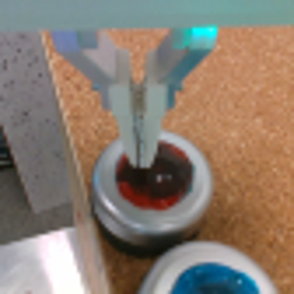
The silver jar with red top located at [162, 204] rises 4.7 cm from the tabletop.
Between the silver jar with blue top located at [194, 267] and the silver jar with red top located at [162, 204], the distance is 3.5 cm.
